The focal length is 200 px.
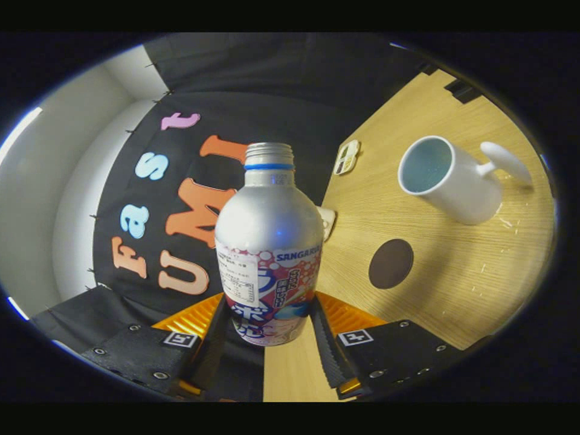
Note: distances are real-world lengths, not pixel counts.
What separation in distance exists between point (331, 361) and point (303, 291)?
52mm

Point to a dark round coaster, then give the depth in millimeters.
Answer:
(391, 263), 228 millimeters

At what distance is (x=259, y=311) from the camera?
0.104 m

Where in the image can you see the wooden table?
[451,284]

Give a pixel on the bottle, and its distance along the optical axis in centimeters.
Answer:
(269, 241), 9.0 centimeters

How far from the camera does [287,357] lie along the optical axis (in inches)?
15.45

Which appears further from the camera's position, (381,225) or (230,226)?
(381,225)

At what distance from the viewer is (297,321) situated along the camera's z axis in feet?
0.389

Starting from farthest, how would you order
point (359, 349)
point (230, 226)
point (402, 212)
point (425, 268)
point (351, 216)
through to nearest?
point (351, 216) → point (402, 212) → point (425, 268) → point (230, 226) → point (359, 349)

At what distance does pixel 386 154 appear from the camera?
32.4 cm

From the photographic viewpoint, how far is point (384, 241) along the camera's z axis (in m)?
0.261

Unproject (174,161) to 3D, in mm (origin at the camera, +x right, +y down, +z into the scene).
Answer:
(-480, -286, 711)

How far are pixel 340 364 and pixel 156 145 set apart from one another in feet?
3.300

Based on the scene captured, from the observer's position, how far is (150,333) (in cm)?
6.0

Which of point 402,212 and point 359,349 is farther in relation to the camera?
point 402,212

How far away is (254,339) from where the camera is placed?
11.7 cm

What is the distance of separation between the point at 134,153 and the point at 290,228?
102.5cm

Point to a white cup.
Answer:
[448, 178]

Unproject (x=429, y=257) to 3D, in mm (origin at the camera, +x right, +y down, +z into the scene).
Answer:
(148, 45, 165)

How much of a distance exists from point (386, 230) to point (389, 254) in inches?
1.76

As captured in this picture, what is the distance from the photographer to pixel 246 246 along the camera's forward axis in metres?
0.091
